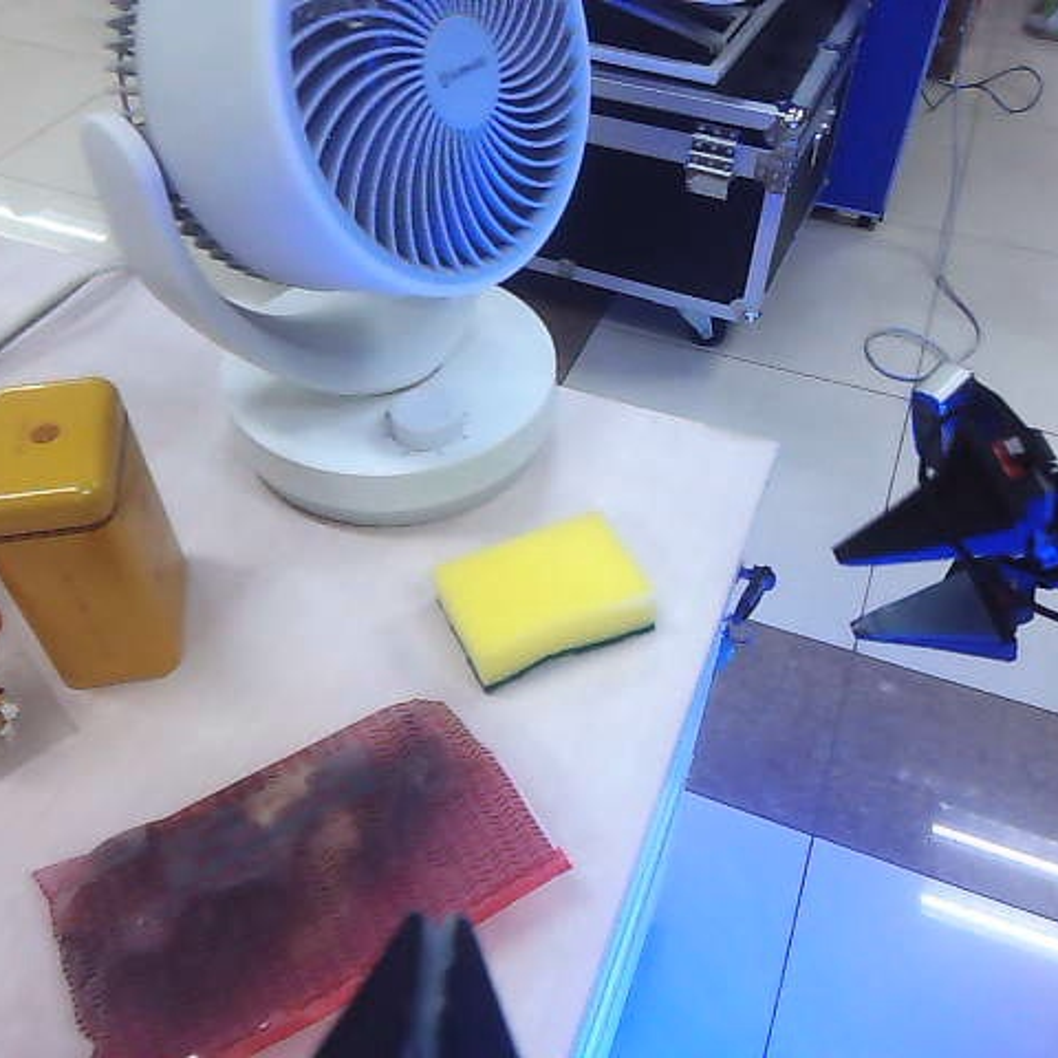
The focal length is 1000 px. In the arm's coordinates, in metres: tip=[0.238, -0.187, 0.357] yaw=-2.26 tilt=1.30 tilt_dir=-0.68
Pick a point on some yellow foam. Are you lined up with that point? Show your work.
Yellow foam: at (563, 589)
Where the gripper would land if lowered straight down: below the image
Gap right in the image: about 0.008 m
Gap up in the image: about 0.312 m
Image right, in the arm's axes = (cos(yaw), sin(yaw)) = (cos(-2.26), sin(-2.26)) = (-0.636, -0.772)
Image up, in the arm's axes = (-sin(yaw), cos(yaw)) = (0.772, -0.636)
Move = gap right * image right + gap up * image up = 0.008 * (-0.636, -0.772) + 0.312 * (0.772, -0.636) = (0.236, -0.205) m
Target = tip + move = (0.238, -0.187) + (0.236, -0.205) = (0.474, -0.392) m
Length of the move = sqrt(0.236^2 + (-0.205)^2) = 0.313 m
Lined up (within 0.02 m)? 0.313 >= 0.02, so no
